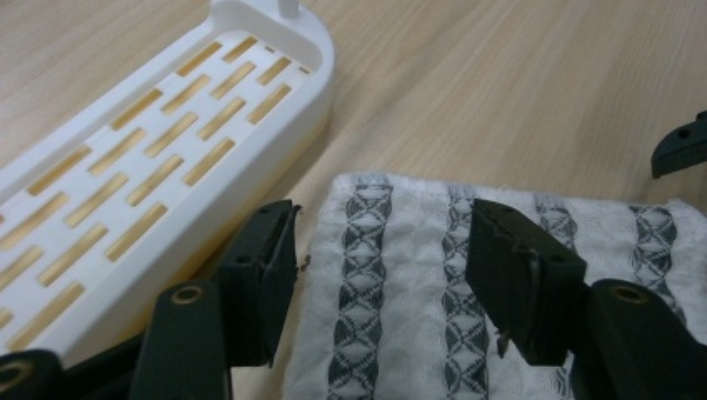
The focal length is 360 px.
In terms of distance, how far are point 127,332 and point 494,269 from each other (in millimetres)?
93

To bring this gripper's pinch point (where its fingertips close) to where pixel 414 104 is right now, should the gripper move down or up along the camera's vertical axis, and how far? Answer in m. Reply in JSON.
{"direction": "up", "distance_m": 0.048}

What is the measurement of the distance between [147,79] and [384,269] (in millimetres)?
110

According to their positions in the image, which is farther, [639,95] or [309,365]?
[639,95]

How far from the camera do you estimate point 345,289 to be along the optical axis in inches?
4.41

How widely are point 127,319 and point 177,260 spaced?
2.0cm

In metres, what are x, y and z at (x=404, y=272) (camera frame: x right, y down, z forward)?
(0.016, 0.023, 0.117)

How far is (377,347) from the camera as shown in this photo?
4.20 inches

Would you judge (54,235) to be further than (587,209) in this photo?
No

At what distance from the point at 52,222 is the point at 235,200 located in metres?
0.06

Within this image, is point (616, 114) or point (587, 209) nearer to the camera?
point (587, 209)

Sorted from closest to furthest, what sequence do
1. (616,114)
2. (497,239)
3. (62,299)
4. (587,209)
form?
(497,239) < (62,299) < (587,209) < (616,114)

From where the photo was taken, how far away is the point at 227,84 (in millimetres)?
137

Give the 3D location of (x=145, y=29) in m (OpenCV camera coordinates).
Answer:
(-0.093, -0.077, 0.161)

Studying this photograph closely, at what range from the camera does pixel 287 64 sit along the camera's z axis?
14.2 centimetres

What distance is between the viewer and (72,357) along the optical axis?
0.09m

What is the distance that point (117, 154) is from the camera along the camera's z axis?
12.2cm

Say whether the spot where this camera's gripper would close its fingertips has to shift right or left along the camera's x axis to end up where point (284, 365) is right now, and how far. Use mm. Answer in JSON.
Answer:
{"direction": "left", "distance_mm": 30}

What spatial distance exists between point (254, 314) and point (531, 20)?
0.622 feet

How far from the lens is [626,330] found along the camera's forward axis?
0.184 feet

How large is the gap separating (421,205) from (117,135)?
0.11 meters

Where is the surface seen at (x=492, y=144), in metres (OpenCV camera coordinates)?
(0.057, -0.023, 0.147)

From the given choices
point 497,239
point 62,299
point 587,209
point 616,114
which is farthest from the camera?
point 616,114

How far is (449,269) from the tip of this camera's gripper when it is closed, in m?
0.03

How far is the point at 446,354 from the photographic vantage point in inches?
4.24

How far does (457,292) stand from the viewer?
11.6 cm

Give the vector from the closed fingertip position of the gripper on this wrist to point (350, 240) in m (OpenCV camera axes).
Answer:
(-0.010, 0.006, 0.004)
